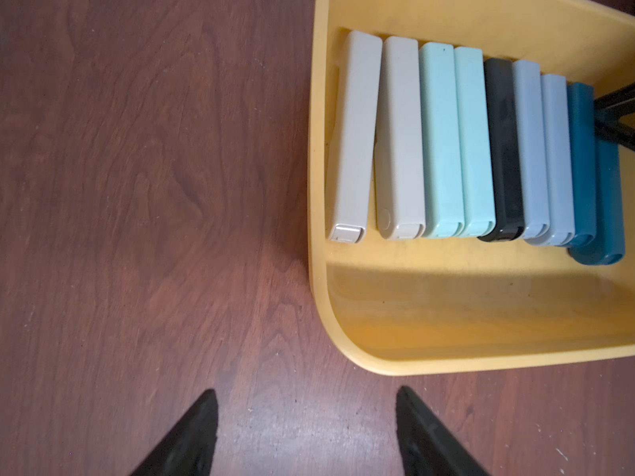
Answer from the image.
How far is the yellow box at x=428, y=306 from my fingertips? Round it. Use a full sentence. The separation between the fingertips and the yellow box at x=428, y=306 measures 0.17 meters.
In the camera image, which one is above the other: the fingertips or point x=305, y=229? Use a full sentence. Point x=305, y=229 appears above the fingertips in the camera image.
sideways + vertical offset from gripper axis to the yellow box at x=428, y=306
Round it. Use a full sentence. It's 0.10 meters right and 0.07 meters down in the gripper's frame.
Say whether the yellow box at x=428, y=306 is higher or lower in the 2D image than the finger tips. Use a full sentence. In the 2D image, the yellow box at x=428, y=306 appears higher than the finger tips.
